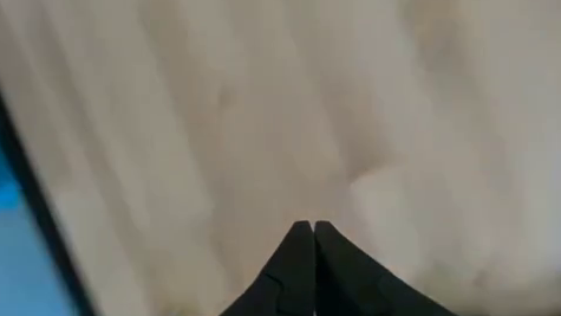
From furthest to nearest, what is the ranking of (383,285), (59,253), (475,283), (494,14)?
(59,253), (475,283), (494,14), (383,285)

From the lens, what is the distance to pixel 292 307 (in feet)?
0.195

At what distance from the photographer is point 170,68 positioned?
0.403 m

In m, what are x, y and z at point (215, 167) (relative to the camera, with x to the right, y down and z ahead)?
(-0.068, 0.010, 0.404)

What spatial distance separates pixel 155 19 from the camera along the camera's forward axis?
0.401 metres

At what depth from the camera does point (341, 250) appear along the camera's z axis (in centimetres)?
8.4

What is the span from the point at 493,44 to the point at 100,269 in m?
0.475

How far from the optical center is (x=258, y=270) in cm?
40.7

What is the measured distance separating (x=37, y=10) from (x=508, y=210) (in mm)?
532

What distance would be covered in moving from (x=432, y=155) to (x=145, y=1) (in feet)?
1.077

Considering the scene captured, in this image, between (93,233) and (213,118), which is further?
(93,233)

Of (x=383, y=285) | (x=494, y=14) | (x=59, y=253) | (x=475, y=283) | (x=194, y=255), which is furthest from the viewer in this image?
(x=59, y=253)

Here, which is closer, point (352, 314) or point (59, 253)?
point (352, 314)

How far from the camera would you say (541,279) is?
0.353 metres

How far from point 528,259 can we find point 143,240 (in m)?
0.396

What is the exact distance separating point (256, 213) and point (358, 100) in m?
0.154

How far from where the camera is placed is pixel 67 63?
426 millimetres

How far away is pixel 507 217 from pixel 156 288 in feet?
1.232

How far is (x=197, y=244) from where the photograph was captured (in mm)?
417

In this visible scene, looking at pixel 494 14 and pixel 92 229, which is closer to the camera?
pixel 494 14

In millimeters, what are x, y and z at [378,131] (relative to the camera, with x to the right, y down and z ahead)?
(94, -25, 369)

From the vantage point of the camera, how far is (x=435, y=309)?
0.198ft

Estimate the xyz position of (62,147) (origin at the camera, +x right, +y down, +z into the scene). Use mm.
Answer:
(-251, -12, 438)
